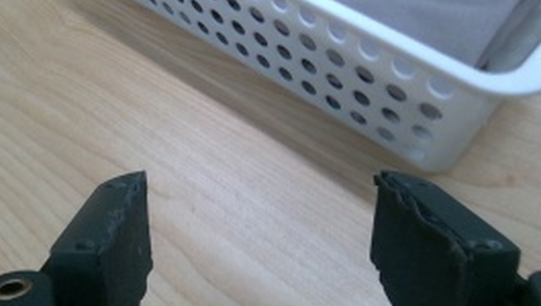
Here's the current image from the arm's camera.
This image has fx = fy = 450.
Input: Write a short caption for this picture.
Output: Open gripper near a white perforated basket
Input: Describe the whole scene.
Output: A white plastic basket with rows of round holes sits on a light wood-grain surface, with something grey, like folded cloth, inside it. Two dark gripper fingers reach in from the bottom corners, with nothing held between them.
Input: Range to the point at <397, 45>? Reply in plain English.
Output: Approximately 15.0 cm.
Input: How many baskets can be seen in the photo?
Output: There is one basket in the photo.
